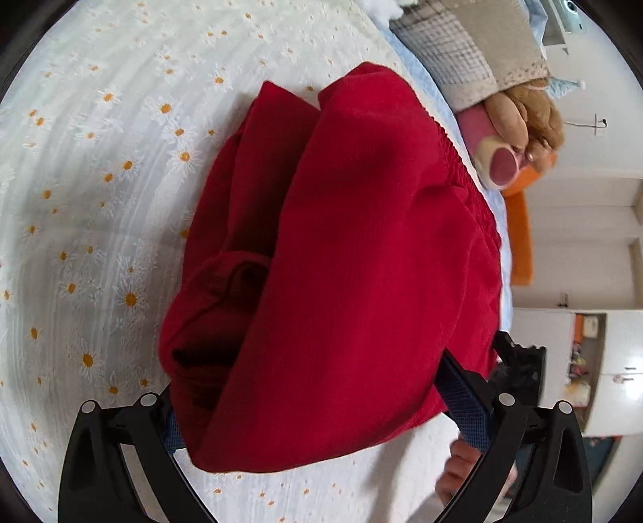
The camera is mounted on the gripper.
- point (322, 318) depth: 6.7 cm.
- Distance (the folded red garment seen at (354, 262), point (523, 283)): 119.3 cm.
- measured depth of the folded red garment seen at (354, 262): 7.0 cm.
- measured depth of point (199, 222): 10.3 cm.
